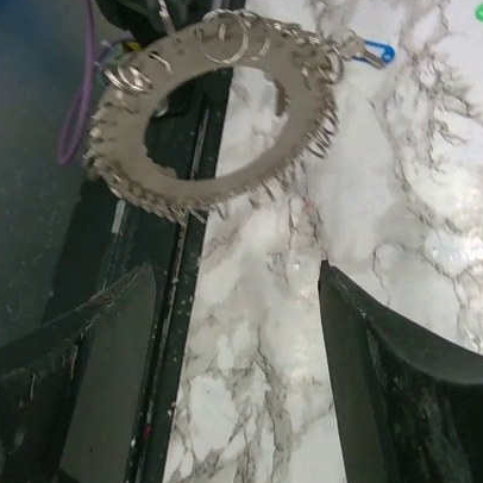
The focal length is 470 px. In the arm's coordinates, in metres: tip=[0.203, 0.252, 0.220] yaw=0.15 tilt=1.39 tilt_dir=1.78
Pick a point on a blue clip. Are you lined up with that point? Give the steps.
Blue clip: at (388, 52)
Where the gripper would land if lowered straight down: (341, 384)
Gap right in the picture ≈ 0.076 m
Gap up in the picture ≈ 0.287 m
Picture right, in the arm's axes = (cos(yaw), sin(yaw)) = (cos(0.15), sin(0.15)) = (0.989, 0.149)
Picture up, in the arm's axes = (-sin(yaw), cos(yaw)) = (-0.149, 0.989)
Move = gap right · picture right + gap up · picture up = 0.076 · (0.989, 0.149) + 0.287 · (-0.149, 0.989) = (0.032, 0.295) m
New position = tip + move = (0.203, 0.252) + (0.032, 0.295) = (0.235, 0.547) m
Distance to move = √(0.032² + 0.295²) = 0.297 m
Lined up (within 0.02 m)? 0.297 ≥ 0.02, so no
